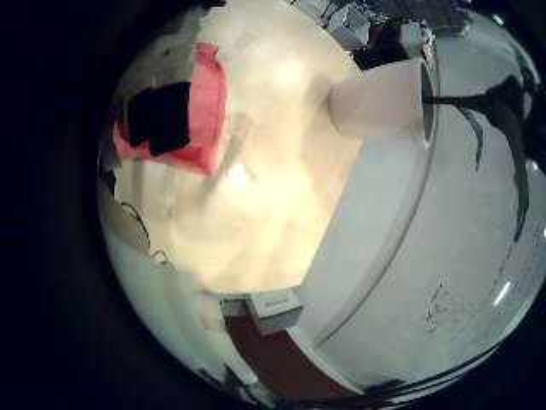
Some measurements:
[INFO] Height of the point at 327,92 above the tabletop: 0mm
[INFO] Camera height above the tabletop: 260mm
